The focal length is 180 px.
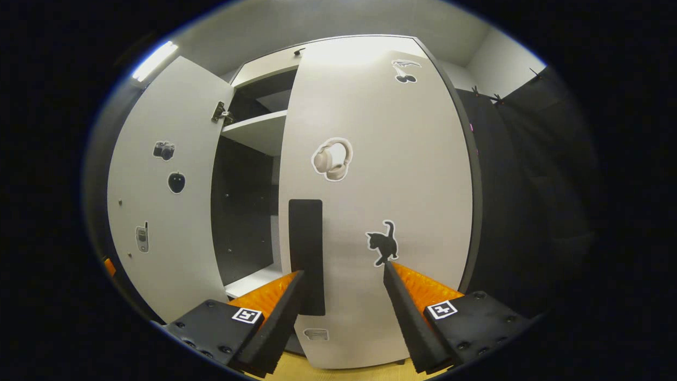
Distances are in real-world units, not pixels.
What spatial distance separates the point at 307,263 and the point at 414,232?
0.12m

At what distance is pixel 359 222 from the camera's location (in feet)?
0.62

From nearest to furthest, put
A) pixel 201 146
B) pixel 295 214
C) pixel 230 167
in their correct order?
pixel 295 214 < pixel 201 146 < pixel 230 167

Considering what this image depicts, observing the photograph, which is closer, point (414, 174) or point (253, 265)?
point (414, 174)

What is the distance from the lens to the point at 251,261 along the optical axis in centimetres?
47.8

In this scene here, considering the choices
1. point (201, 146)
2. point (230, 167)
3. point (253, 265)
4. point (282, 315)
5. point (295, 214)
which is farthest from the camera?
point (253, 265)

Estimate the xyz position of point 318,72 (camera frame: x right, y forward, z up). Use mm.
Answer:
(-34, 223, 222)

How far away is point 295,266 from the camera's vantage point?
159 millimetres

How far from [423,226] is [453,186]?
0.07m

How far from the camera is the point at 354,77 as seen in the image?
0.700 ft

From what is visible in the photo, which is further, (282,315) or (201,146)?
(201,146)

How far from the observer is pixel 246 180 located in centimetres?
47.6

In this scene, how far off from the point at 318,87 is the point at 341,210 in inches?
8.15

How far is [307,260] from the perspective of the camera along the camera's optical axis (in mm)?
160

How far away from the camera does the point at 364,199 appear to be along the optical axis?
191 mm

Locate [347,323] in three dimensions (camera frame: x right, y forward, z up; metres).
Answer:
(0.012, 0.170, -0.206)

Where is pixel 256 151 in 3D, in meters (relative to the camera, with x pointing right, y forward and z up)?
(-0.272, 0.519, 0.148)

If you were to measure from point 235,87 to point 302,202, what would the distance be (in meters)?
0.45

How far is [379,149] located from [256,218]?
50.1 centimetres

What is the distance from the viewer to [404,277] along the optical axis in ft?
0.38

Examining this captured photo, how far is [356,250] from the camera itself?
0.604 feet

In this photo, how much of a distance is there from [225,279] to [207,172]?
1.075 feet

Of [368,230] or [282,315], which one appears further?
[368,230]
